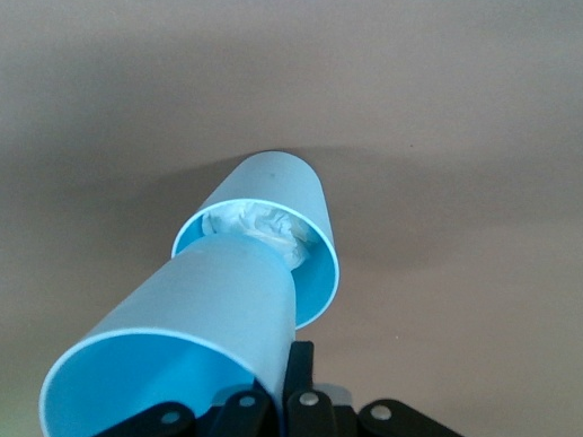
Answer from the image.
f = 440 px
Prompt: For point (x=159, y=154) and point (x=303, y=232), which is farther from the camera?
Response: point (x=159, y=154)

Prompt: From this vantage point, how far off is the bright blue cup at (x=182, y=330)?
Response: 12.2 cm

Prompt: Say whether point (x=8, y=122) sits closer to the lens than point (x=240, y=12) does. Reply YES or NO.
Response: NO

Prompt: Give the 3D distance separating the bright blue cup at (x=182, y=330) and point (x=566, y=105).
Response: 23.2 cm

Prompt: Guess how far point (x=566, y=105) is from the lens.
Response: 23.0 cm

Prompt: Depth estimate for point (x=214, y=94), please.
Response: 24.1 cm

Prompt: How far does point (x=214, y=94) sit from point (x=303, y=232)?
Response: 9.2 cm

Prompt: Between point (x=240, y=12) and point (x=476, y=20), what's the distance?
Response: 12.0 cm

